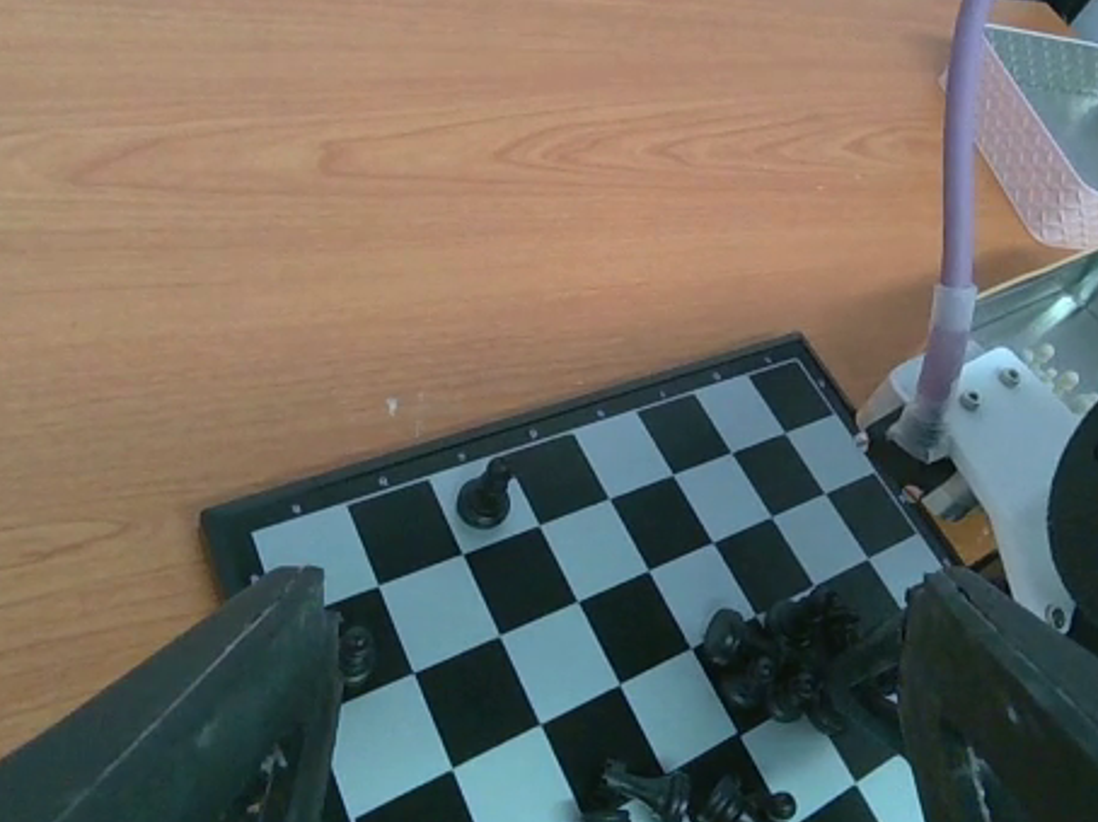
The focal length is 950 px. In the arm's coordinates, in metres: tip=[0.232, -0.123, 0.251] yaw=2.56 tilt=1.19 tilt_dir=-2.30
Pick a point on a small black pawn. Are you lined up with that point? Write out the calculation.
Small black pawn: at (484, 494)
Spot straight below the gripper: below the image
Offset right in the image: about 0.022 m
Offset up in the image: about 0.134 m
Image right, in the arm's axes = (cos(yaw), sin(yaw)) = (cos(2.56), sin(2.56)) = (-0.836, 0.549)
Image up, in the arm's axes = (-sin(yaw), cos(yaw)) = (-0.549, -0.836)
Move = offset right * image right + offset up * image up = 0.022 * (-0.836, 0.549) + 0.134 * (-0.549, -0.836) = (-0.092, -0.100) m
Goal = tip + move = (0.232, -0.123) + (-0.092, -0.100) = (0.140, -0.223) m
Distance to move = sqrt((-0.092)^2 + (-0.100)^2) = 0.136 m
Lined up (within 0.02 m)? 0.136 >= 0.02, so no
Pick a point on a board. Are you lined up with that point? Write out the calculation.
Board: at (709, 487)
Spot straight below the gripper: below the image
Offset right in the image: about 0.116 m
Offset up in the image: about 0.161 m
Image right, in the arm's axes = (cos(yaw), sin(yaw)) = (cos(2.56), sin(2.56)) = (-0.836, 0.549)
Image up, in the arm's axes = (-sin(yaw), cos(yaw)) = (-0.549, -0.836)
Move = offset right * image right + offset up * image up = 0.116 * (-0.836, 0.549) + 0.161 * (-0.549, -0.836) = (-0.185, -0.071) m
Goal = tip + move = (0.232, -0.123) + (-0.185, -0.071) = (0.047, -0.194) m
Distance to move = sqrt((-0.185)^2 + (-0.071)^2) = 0.198 m
Lined up (within 0.02 m)? 0.198 >= 0.02, so no
